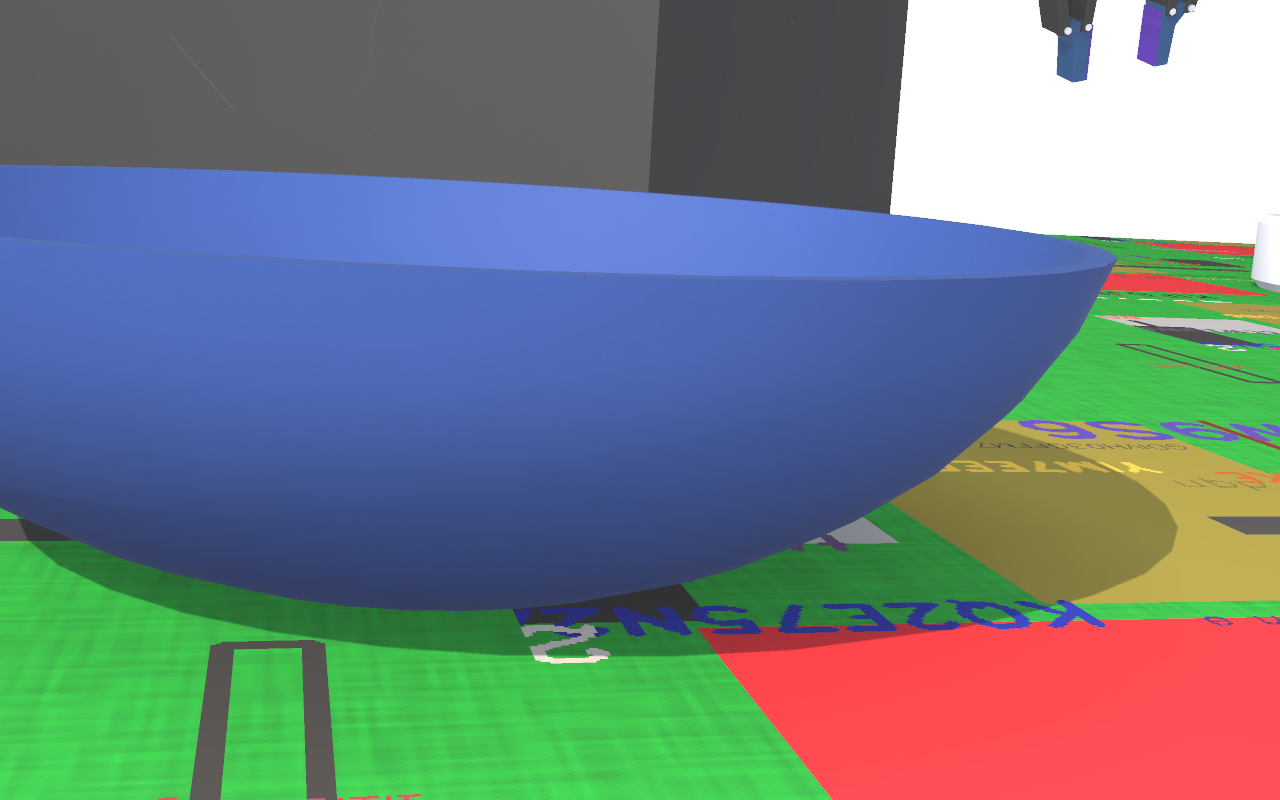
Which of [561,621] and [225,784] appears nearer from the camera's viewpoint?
[225,784]

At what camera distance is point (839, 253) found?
271 mm

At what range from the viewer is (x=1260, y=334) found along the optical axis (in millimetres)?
532

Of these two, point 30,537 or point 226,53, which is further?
point 226,53

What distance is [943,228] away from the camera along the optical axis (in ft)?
0.829

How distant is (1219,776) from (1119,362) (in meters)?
0.306

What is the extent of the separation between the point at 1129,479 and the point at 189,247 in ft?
0.583

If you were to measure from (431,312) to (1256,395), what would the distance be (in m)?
0.318

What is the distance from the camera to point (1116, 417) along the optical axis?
0.346m

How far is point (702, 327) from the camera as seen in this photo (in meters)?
0.133

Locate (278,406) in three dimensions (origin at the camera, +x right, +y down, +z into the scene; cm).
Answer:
(-3.2, 0.1, 13.3)

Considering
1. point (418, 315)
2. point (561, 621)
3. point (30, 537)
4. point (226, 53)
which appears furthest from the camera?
point (226, 53)

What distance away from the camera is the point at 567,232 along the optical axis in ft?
0.976

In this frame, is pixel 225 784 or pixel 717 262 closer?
pixel 225 784

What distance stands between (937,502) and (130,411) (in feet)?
0.500

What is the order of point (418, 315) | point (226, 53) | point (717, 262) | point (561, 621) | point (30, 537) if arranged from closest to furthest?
point (418, 315) → point (561, 621) → point (30, 537) → point (717, 262) → point (226, 53)

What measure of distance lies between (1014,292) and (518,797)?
7.0cm

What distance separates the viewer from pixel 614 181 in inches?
15.13

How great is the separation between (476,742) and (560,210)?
0.553ft

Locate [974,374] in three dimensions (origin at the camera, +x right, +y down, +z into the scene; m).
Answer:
(0.035, -0.003, 0.159)

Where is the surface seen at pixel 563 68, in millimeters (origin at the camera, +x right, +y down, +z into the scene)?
(-19, -84, 385)

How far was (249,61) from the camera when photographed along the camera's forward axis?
0.418 m

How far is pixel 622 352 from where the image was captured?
13.3cm
